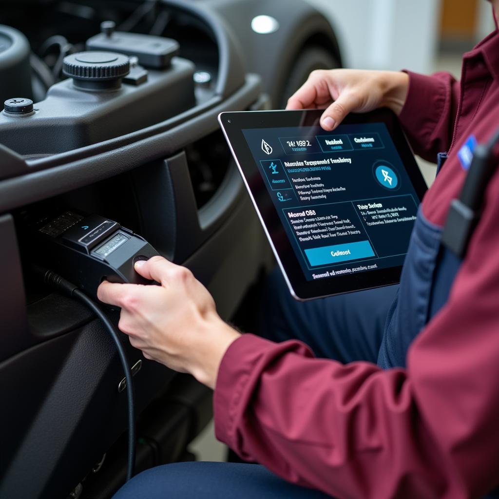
The distance from the camera to the jacket sleeve at pixel column 431, row 112 is 1.53 m.
Of the jacket cuff at pixel column 235, row 381 and the black cable, the camera is farther from the black cable.
The estimated depth of the engine component at pixel column 136, row 46 from the camera is 1.52 m.
The black diagnostic connector has a depth from the camera of 1.20 m.
Looking through the camera, the surface at column 200, row 308 is about 1.13 m away.
